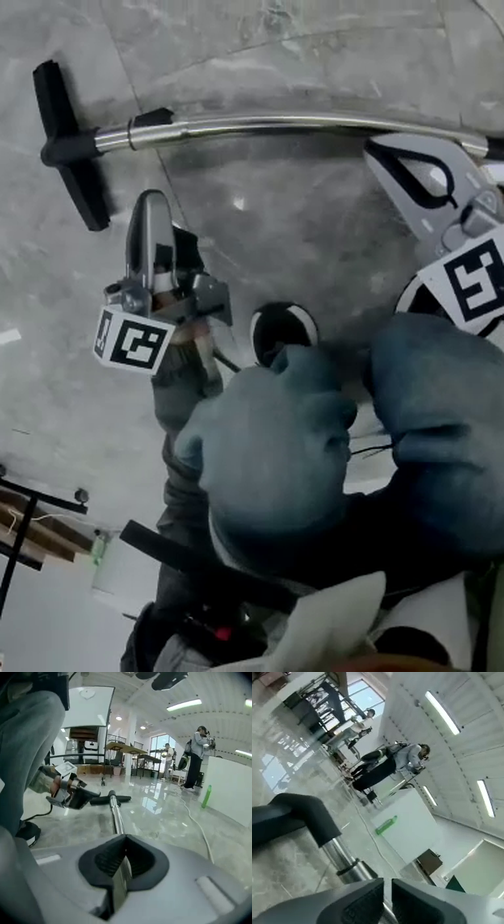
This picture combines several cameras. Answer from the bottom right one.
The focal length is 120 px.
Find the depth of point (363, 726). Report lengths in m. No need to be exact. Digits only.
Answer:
2.97
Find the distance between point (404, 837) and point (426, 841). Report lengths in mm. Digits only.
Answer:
282
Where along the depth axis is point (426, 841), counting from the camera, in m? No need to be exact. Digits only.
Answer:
1.20
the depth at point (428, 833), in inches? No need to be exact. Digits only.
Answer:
47
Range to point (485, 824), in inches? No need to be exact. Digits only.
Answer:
127
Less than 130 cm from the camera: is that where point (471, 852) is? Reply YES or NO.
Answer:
NO
